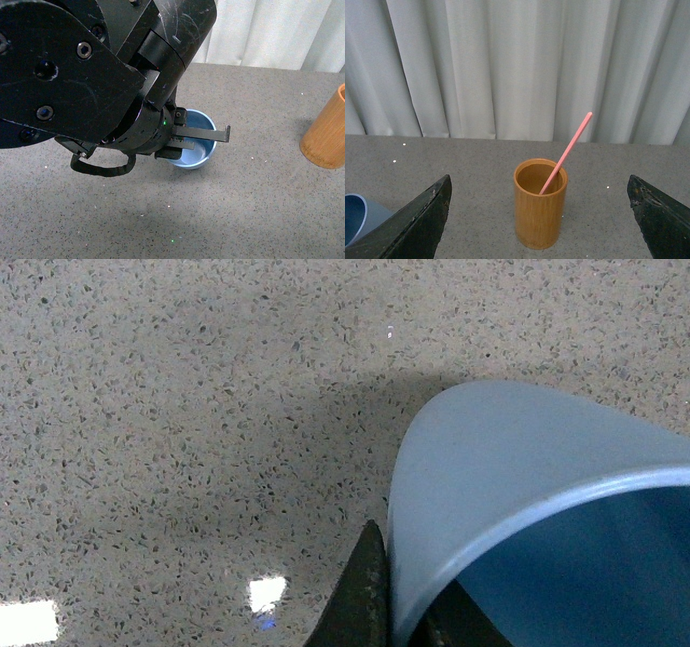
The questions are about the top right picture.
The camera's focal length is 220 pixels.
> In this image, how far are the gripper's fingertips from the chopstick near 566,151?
9.1 inches.
